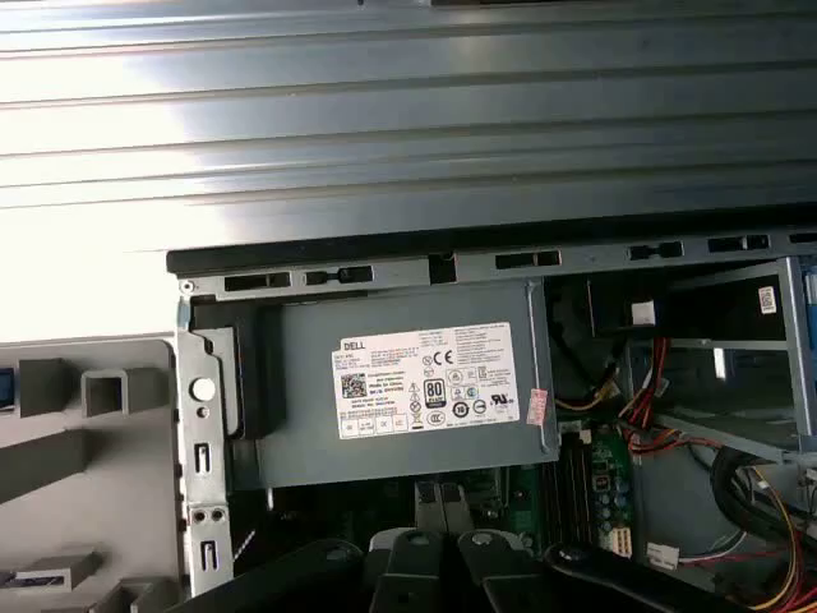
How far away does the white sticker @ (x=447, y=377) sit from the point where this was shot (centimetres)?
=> 21.6 cm from the camera.
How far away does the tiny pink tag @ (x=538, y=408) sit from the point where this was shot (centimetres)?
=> 21.6 cm from the camera.
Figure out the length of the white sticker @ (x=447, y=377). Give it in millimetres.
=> Roughly 76 mm at its longest.
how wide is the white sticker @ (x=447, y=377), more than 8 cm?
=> no
